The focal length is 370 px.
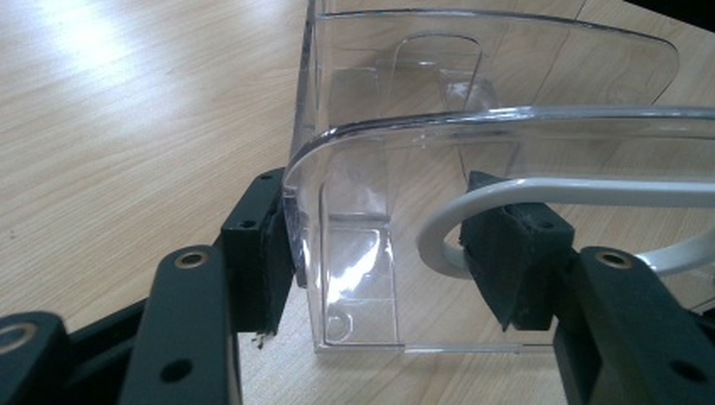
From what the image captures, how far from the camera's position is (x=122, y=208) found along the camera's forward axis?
21.9cm

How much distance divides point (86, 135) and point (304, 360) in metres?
0.217

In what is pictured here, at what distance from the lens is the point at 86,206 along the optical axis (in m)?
0.217

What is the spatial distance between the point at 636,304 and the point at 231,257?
7.6 centimetres

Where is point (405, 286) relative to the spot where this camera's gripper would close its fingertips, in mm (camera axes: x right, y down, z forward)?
(22, 50, 94)

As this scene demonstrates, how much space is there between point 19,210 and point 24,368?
0.727ft

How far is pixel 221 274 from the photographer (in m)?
0.071

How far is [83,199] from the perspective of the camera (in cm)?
22.0

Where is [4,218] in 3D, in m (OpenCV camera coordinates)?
(-0.203, 0.009, 0.209)

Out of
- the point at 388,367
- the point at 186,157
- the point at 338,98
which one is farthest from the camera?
the point at 338,98

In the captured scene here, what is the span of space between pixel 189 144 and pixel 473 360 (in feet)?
0.730

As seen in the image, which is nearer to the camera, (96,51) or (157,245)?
(157,245)

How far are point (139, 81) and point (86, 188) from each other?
10.9cm

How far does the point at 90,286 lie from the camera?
0.189 m

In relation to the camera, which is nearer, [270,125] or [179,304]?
[179,304]

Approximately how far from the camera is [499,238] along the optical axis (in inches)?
3.47

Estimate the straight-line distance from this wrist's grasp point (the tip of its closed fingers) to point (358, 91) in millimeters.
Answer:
208

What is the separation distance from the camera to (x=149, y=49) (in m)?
0.318

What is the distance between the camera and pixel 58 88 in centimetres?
27.9

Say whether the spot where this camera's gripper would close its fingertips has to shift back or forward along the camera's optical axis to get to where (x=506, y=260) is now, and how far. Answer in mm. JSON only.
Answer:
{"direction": "back", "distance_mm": 22}

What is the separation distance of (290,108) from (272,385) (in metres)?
0.195

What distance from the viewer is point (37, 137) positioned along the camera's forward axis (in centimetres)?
24.8

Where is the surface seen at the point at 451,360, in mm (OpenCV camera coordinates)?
(46, 78, 180)

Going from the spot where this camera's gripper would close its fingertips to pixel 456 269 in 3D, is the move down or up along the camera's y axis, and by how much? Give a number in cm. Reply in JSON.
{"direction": "down", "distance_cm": 2.4}

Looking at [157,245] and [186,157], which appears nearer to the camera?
[157,245]

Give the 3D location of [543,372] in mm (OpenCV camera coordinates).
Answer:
(92, 84, 179)

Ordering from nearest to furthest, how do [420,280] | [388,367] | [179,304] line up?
[179,304]
[388,367]
[420,280]
